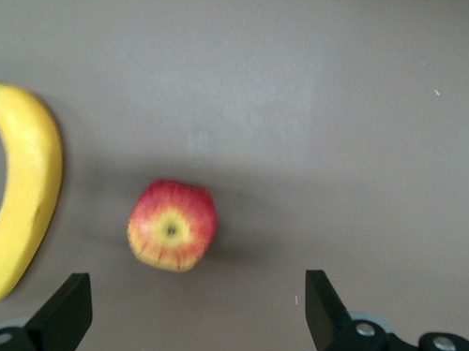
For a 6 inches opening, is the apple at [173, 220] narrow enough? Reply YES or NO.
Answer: YES
